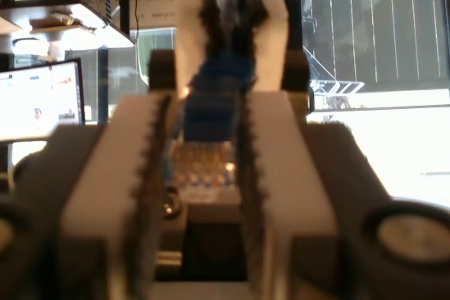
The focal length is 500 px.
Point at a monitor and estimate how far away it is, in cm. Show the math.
Pixel: (34, 99)
Endpoints: (31, 67), (38, 139)
Size in pixels = sqrt((38 - 31)**2 + (139 - 67)**2) = 72 px
Physical size ~ 27.7 cm
Distance from the camera = focal length * physical size / size in pixels = 500 * 27.7 / 72 = 192.4 cm
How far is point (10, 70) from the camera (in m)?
1.942
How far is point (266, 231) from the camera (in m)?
0.069
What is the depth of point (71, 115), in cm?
190.1
